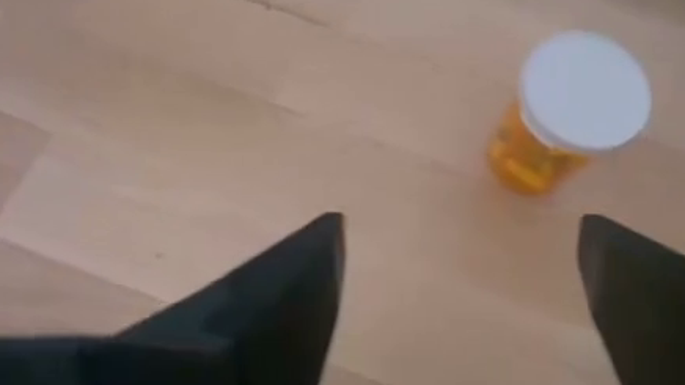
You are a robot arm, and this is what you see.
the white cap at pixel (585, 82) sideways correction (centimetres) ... right: 5.0
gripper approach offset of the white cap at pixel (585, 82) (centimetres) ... 8.3
